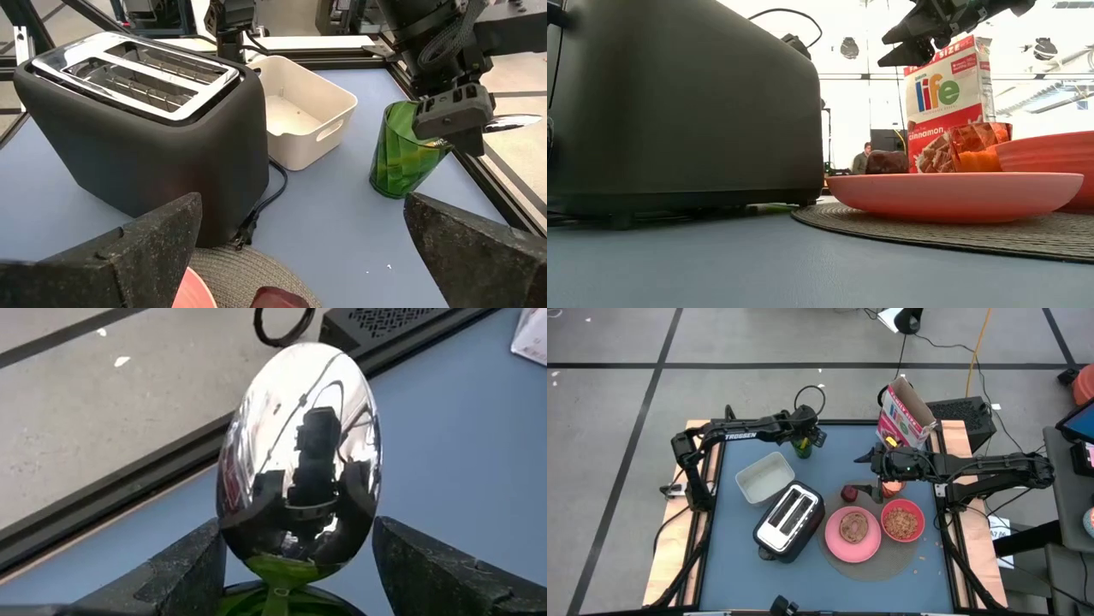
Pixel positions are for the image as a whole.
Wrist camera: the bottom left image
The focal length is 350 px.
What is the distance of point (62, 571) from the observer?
0.204 m

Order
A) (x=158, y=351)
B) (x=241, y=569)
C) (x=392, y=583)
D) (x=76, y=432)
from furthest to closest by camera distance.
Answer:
(x=158, y=351), (x=76, y=432), (x=241, y=569), (x=392, y=583)

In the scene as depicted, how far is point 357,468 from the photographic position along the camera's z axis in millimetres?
93

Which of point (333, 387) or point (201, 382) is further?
point (201, 382)

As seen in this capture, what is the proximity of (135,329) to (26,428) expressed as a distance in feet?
1.689

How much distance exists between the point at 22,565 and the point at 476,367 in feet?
1.169

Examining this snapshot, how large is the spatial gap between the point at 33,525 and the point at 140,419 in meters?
1.006

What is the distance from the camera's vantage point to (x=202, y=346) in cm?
128.2

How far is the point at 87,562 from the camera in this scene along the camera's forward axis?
0.678ft

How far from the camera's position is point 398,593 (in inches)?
3.46

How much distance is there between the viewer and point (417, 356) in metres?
0.285

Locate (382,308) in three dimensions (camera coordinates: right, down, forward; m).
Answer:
(0.211, -0.299, 0.677)

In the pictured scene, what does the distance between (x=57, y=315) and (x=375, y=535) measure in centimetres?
159.0

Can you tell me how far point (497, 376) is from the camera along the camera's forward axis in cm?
27.9

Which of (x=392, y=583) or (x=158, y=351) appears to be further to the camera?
(x=158, y=351)

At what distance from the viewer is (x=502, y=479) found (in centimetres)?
24.3

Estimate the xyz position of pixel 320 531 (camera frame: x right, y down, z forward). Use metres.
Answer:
(0.013, 0.019, 0.095)

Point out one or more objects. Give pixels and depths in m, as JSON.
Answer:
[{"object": "orange-handled spoon", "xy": [297, 472], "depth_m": 0.094}]
